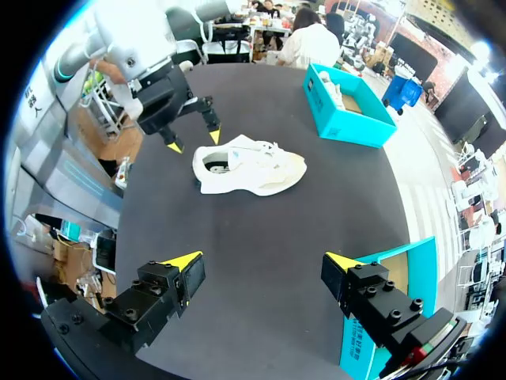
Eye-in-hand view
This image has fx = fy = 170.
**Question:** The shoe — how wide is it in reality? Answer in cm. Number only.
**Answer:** 12.7

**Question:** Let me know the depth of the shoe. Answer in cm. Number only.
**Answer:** 34.9

